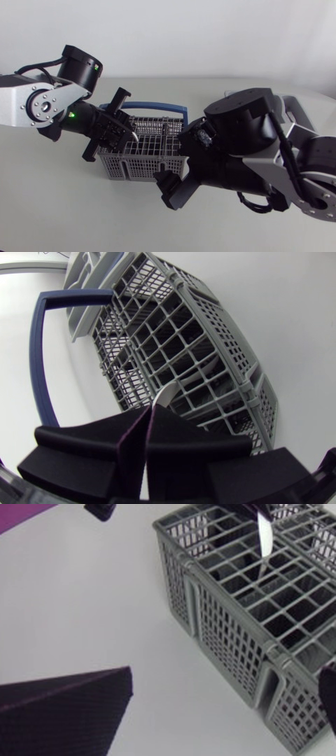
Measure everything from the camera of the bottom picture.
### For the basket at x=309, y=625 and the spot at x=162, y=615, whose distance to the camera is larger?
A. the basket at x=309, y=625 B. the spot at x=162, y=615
B. the spot at x=162, y=615

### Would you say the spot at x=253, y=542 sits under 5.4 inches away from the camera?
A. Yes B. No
B. No

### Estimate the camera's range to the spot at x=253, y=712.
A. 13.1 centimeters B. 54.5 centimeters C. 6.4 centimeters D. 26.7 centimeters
D. 26.7 centimeters

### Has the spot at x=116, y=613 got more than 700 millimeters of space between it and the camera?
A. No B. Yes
A. No

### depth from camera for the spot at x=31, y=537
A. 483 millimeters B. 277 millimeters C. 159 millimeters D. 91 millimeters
A. 483 millimeters

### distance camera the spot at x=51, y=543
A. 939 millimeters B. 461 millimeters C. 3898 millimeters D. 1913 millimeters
B. 461 millimeters

